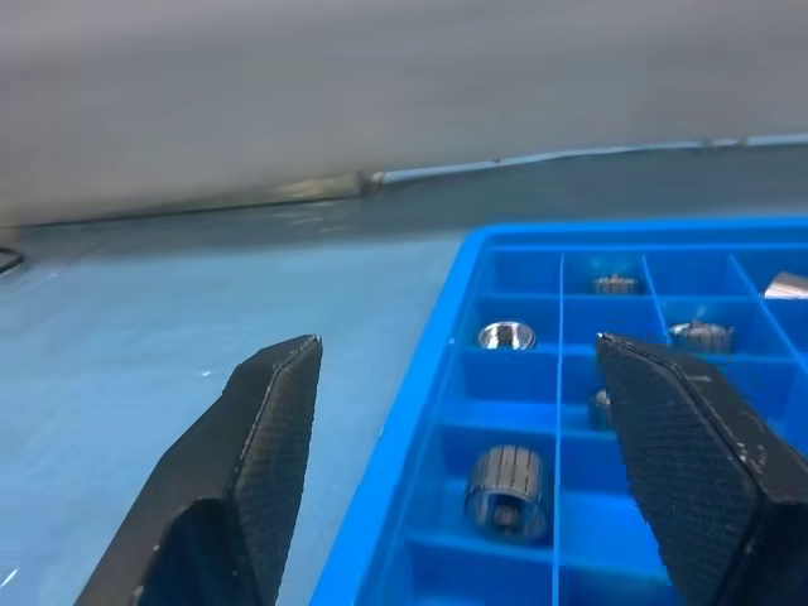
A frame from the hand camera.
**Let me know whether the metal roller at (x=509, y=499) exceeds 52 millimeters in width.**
no

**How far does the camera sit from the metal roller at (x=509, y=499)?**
185 millimeters

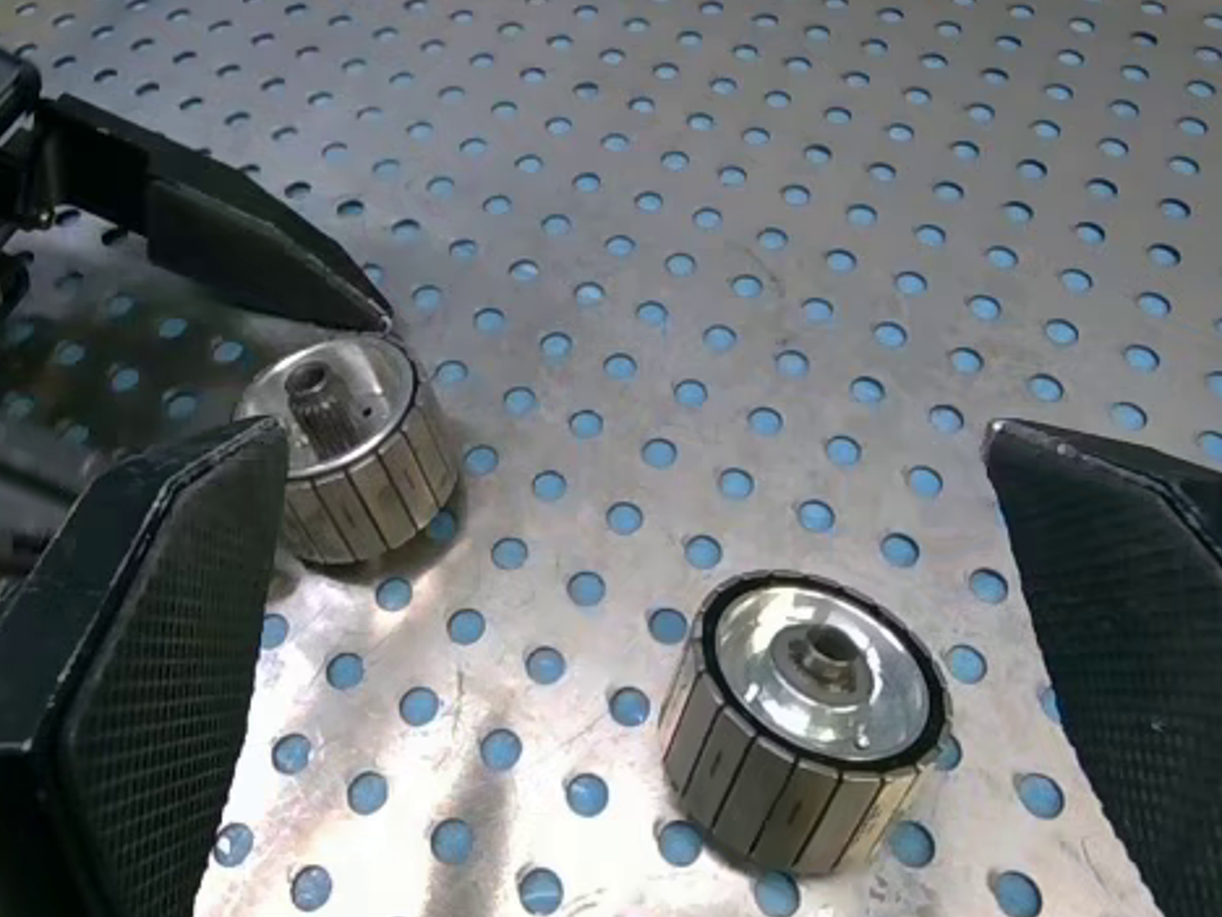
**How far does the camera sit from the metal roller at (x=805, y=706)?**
134 millimeters

